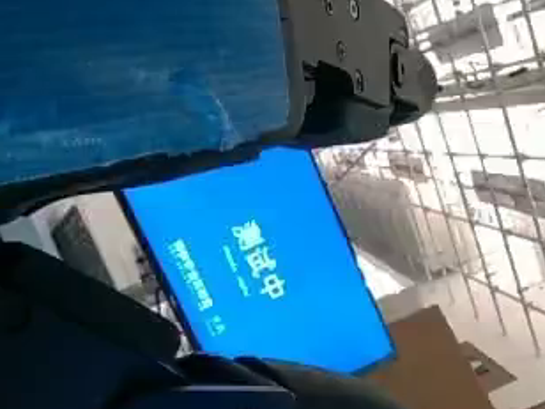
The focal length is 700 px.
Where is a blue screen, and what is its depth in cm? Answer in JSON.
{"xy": [260, 268], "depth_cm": 124.0}
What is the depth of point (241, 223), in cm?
122.1
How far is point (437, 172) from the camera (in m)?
5.409
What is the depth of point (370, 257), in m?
5.699
